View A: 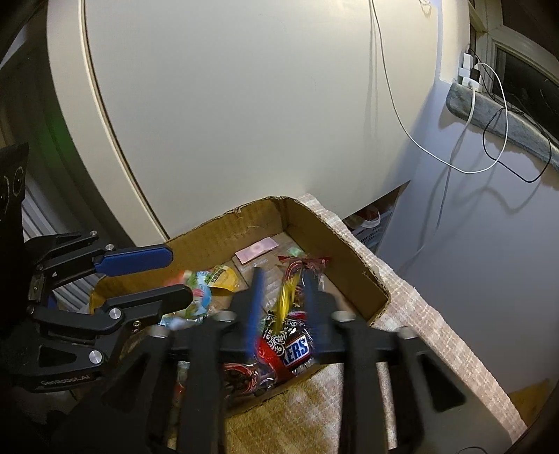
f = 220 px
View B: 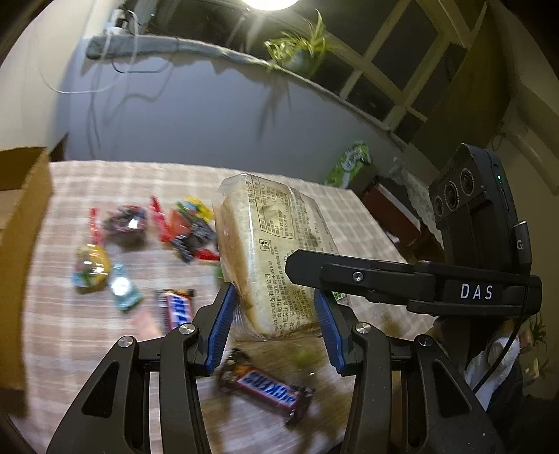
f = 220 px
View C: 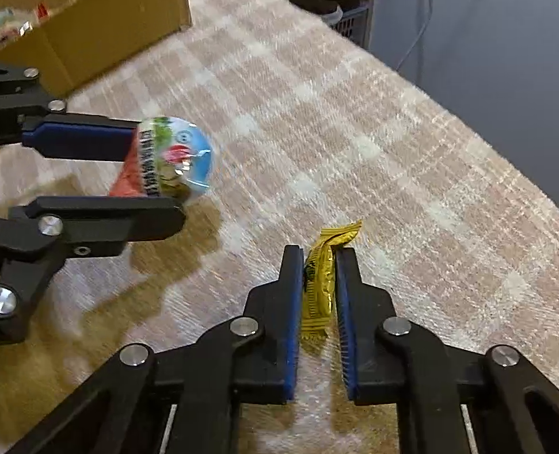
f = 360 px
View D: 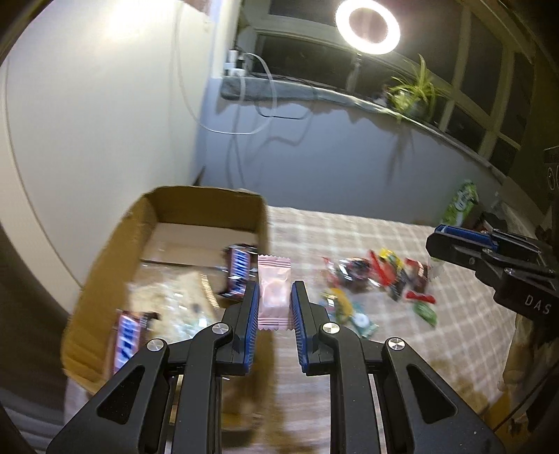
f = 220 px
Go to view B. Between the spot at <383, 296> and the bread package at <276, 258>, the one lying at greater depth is the bread package at <276, 258>.
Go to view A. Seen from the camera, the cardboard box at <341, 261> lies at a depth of 200 mm.
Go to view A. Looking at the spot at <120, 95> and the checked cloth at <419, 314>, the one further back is the checked cloth at <419, 314>.
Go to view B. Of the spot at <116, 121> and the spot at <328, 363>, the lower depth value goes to the spot at <328, 363>.
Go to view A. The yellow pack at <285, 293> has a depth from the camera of 197 mm.
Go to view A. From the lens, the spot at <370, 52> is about 238 mm away.
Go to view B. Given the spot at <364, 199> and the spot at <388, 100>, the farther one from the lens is the spot at <388, 100>.
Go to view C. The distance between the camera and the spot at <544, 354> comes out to 119 mm.
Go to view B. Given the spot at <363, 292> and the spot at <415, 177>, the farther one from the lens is the spot at <415, 177>.
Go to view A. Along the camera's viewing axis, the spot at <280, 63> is 209 mm out.
